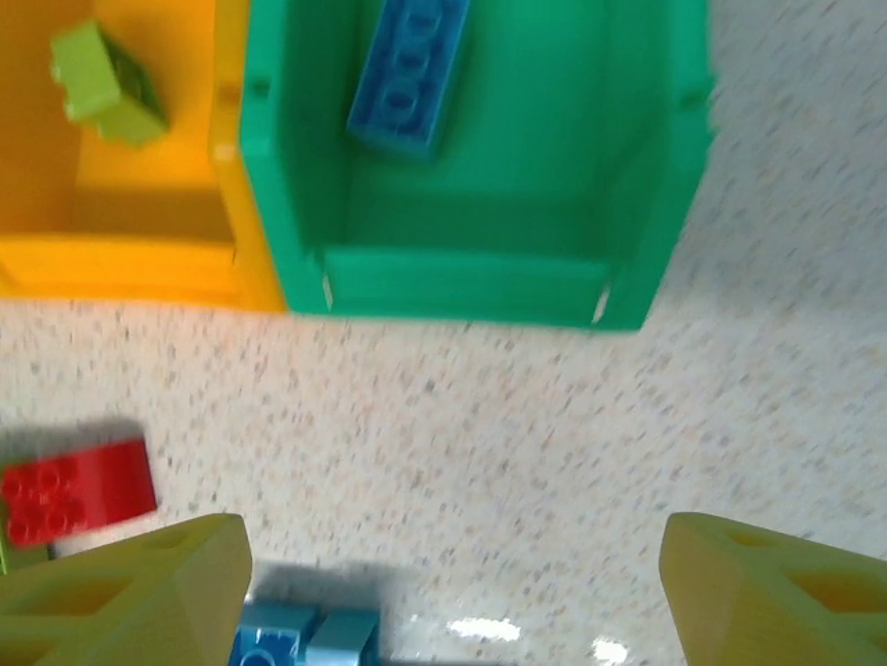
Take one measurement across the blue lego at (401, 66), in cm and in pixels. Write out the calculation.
Real size ~ 3.3 cm
Endpoints: (368, 57), (453, 82)
Apparent size = sqrt((453 - 368)**2 + (82 - 57)**2) = 89 px
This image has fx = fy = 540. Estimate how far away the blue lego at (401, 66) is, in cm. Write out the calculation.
Distance from the camera = focal length * real size / apparent size = 540 * 3.3 / 89 = 20.0 cm
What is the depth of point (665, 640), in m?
0.203
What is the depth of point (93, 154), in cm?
23.1
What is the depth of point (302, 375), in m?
0.221
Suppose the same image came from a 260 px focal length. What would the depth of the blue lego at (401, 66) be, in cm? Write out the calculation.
Distance from the camera = focal length * real size / apparent size = 260 * 3.3 / 89 = 9.6 cm
